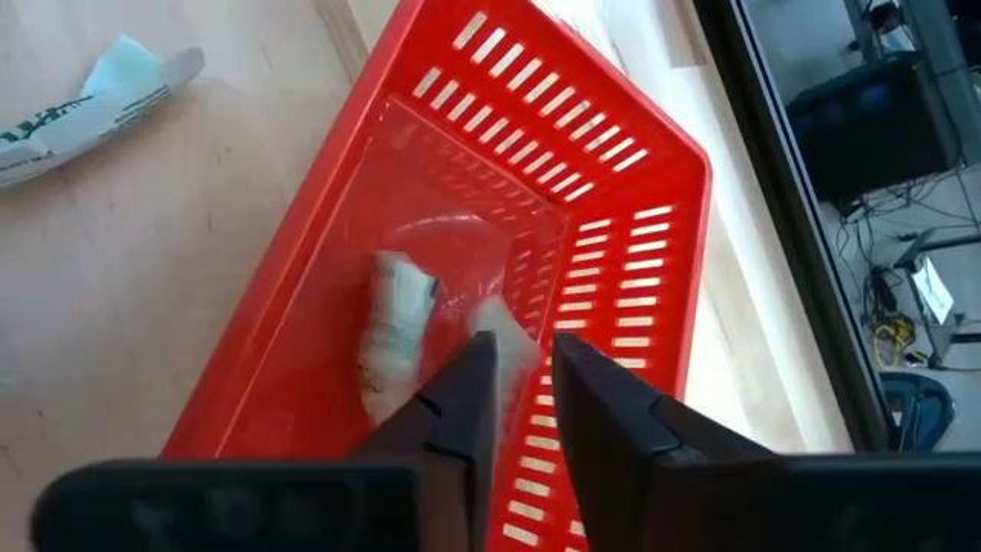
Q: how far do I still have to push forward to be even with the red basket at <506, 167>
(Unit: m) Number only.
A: 0.094
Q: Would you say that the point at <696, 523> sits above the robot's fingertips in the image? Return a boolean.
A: false
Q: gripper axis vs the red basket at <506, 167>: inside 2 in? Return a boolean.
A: true
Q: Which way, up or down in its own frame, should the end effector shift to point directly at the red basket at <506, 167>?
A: up
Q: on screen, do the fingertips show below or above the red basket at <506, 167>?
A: below
